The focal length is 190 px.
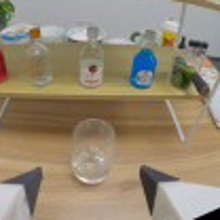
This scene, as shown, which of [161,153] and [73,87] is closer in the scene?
[73,87]

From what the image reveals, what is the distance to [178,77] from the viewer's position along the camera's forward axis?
311mm

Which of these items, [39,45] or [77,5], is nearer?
[39,45]

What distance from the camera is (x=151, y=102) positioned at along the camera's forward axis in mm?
538

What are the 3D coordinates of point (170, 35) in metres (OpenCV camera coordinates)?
(0.253, -0.293, 0.678)

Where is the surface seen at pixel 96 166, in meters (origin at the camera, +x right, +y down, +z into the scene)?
(-0.019, 0.087, 0.275)

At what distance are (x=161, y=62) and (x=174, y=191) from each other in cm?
35.1

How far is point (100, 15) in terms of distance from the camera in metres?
1.871

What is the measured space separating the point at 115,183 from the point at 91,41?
271mm

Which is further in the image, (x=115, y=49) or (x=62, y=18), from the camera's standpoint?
(x=62, y=18)

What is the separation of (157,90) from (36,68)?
0.684 feet

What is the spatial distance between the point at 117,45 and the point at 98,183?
0.320 meters

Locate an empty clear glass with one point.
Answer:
[94,151]

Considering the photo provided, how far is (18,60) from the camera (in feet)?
1.168

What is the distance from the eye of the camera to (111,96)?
30.2 cm

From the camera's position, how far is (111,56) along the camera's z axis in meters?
0.396

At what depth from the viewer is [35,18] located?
5.882ft

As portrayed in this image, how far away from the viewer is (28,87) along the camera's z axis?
294mm
